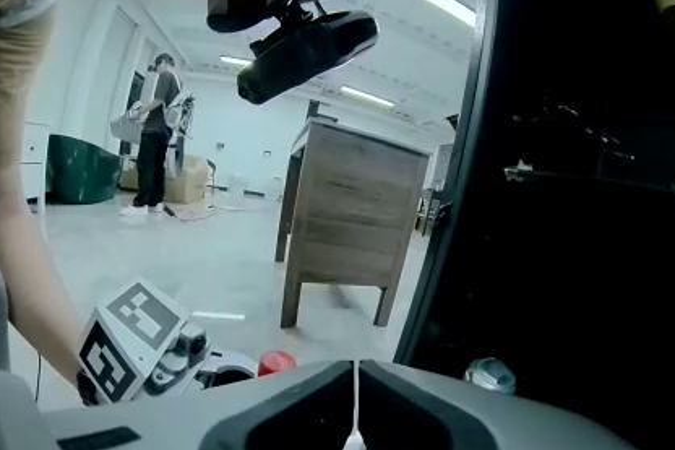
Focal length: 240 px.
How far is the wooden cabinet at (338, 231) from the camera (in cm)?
99.6
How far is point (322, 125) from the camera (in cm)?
80.6
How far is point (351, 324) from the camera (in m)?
1.122
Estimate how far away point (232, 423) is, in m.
0.055
